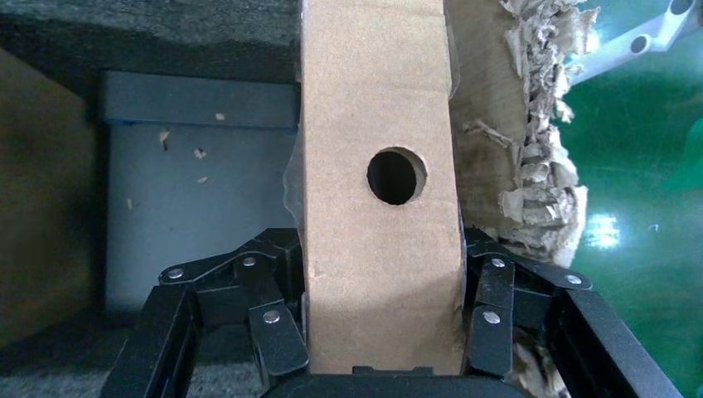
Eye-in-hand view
### Depth estimate for pixel (x=409, y=245), please. Tell me briefly.
Pixel (x=409, y=245) lies at roughly 116 mm from the camera.

### Camera-to-cardboard box at (x=373, y=249) range? Tell me briefly.
The depth of the cardboard box at (x=373, y=249) is 114 mm.

### Pixel (x=313, y=313) vs pixel (x=233, y=83), which is nearer the lens? Use a full sentence.
Comparing how far pixel (x=313, y=313) and pixel (x=233, y=83) are from the camera, the nearer is pixel (x=313, y=313).

### Tell me the distance from the viewpoint to pixel (x=31, y=218). Use a full sentence.
From where the picture was taken, pixel (x=31, y=218) is about 276 mm away.

